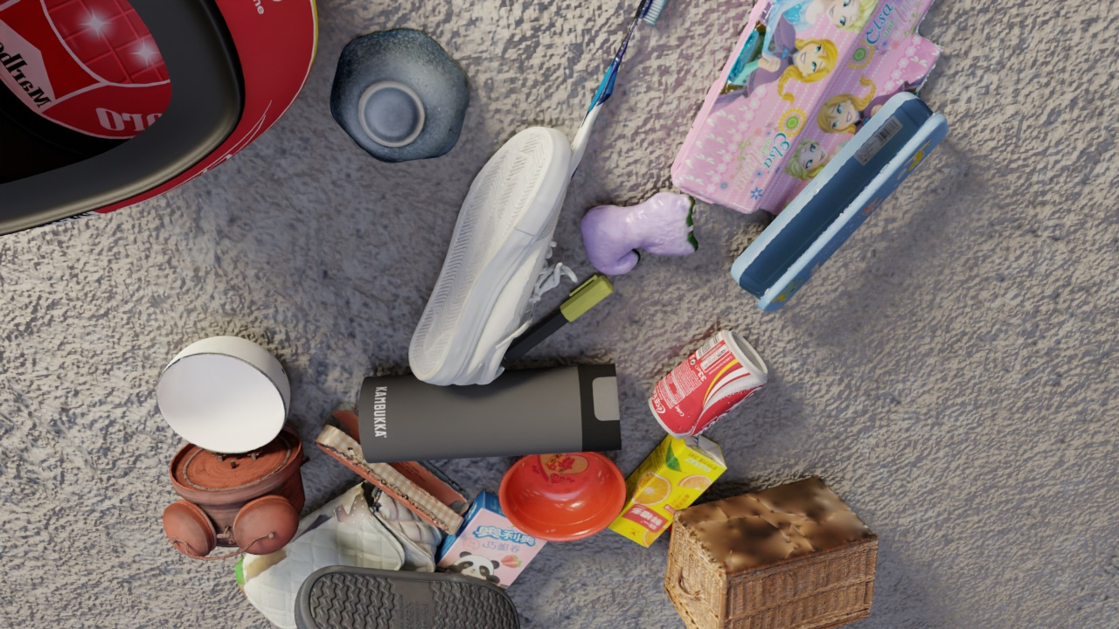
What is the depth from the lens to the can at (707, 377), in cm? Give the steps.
Edge pixels: (657, 421), (753, 348)
Physical size parallel to the image plane ≈ 11.6 cm
Size in the image = √((753 − 657)² + (421 − 348)²) = 121 px
Focal length ≈ 800 px
Depth = focal length × physical size ÷ size in the image = 800 × 11.6 ÷ 121 = 76.7 cm
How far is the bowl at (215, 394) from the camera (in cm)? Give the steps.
Edge pixels: (156, 394), (290, 394)
Physical size parallel to the image plane ≈ 12.5 cm
Size in the image = 290 − 156 = 134 px
Depth = focal length × physical size ÷ size in the image = 800 × 12.5 ÷ 134 = 74.6 cm
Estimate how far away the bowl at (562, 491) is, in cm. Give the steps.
Edge pixels: (498, 496), (625, 496)
Physical size parallel to the image plane ≈ 13.3 cm
Size in the image = 625 − 498 = 127 px
Depth = focal length × physical size ÷ size in the image = 800 × 13.3 ÷ 127 = 83.8 cm
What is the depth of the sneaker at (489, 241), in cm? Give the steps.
Edge pixels: (546, 127), (448, 384)
Physical size parallel to the image plane ≈ 23.6 cm
Size in the image = √((546 − 448)² + (384 − 127)²) = 275 px
Depth = focal length × physical size ÷ size in the image = 800 × 23.6 ÷ 275 = 68.7 cm
